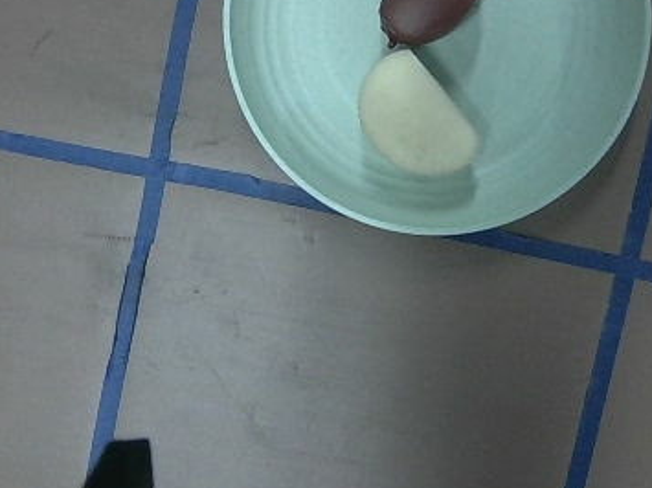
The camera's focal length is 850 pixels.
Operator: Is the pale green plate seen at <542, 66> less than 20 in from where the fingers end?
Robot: Yes.
